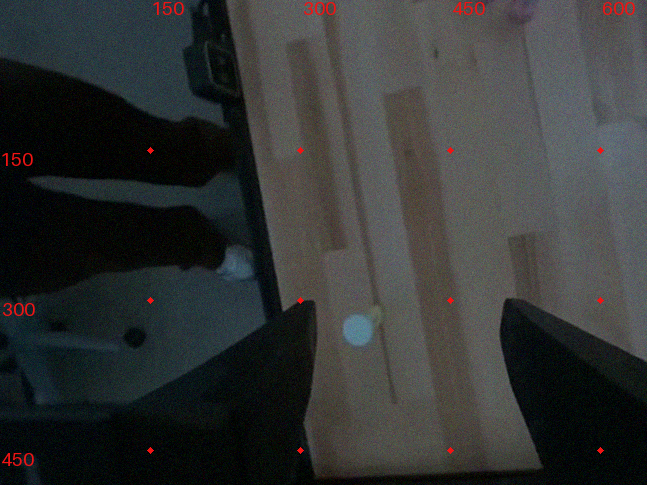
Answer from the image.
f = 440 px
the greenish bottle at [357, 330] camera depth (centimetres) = 36.7
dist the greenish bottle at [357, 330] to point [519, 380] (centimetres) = 28.1
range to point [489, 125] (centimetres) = 37.7
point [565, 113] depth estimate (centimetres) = 35.5
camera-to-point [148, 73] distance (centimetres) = 142.6
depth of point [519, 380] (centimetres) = 9.1
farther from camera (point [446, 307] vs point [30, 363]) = point [30, 363]
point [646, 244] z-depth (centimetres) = 33.8
